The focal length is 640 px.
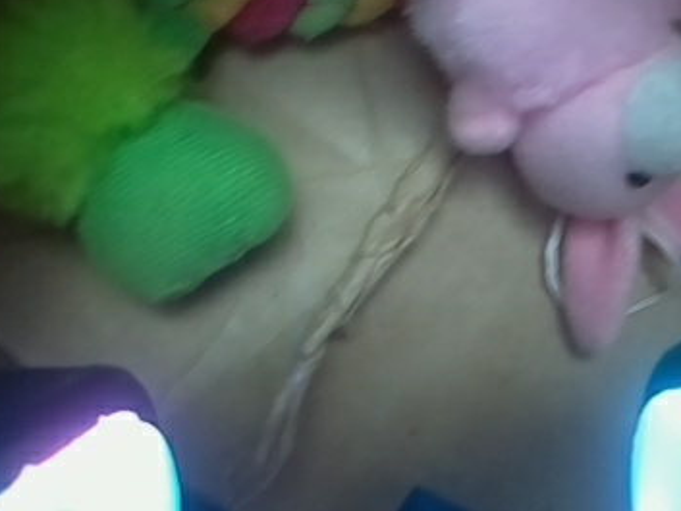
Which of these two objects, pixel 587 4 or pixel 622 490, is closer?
pixel 587 4

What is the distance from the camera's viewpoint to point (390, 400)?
148 mm

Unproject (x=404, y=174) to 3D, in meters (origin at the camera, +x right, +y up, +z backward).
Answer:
(0.014, 0.017, -0.137)

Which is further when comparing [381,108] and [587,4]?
[381,108]

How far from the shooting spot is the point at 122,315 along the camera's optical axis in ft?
0.464

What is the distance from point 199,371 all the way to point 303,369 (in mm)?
26

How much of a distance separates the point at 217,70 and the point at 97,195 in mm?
46

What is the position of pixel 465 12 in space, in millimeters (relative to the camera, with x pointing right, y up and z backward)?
(19, 37, -94)

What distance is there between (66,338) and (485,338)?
9.2cm

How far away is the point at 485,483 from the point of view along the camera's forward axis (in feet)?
0.491

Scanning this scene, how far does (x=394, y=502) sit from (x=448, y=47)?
0.341ft

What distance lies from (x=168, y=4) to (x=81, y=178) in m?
0.039

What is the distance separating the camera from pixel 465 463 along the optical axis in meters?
0.149

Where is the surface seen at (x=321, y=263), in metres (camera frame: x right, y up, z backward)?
(-0.004, -0.002, -0.139)

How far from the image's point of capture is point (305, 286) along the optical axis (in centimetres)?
13.9

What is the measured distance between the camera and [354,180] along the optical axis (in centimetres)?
13.8

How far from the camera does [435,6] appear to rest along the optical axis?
0.097m

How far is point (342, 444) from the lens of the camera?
0.150m

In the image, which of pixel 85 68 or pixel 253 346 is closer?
pixel 85 68

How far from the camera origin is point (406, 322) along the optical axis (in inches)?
5.72

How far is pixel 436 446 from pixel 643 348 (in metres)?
0.052
